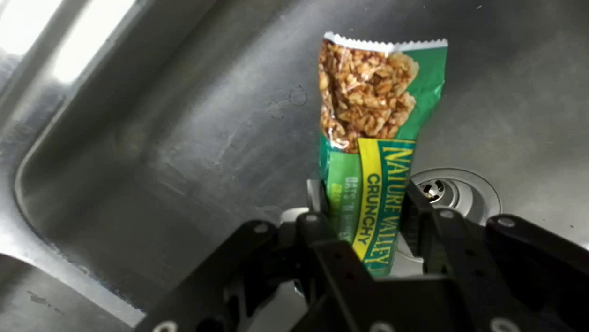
Going straight from pixel (x=355, y=276) to the green packet at (x=371, y=142) covers 61 mm.
In this image, the depth of pixel (x=347, y=180) is roughly 140 mm.
The front-to-back separation from the green packet at (x=371, y=142) back to the drain at (x=456, y=199) is 220 mm.
Comparing pixel (x=355, y=276) and pixel (x=540, y=66), the smaller distance from the camera belongs to pixel (x=355, y=276).
The range from the camera to pixel (x=461, y=34) is 257 mm.
Pixel (x=120, y=288) lies at roughly 248 mm from the camera.
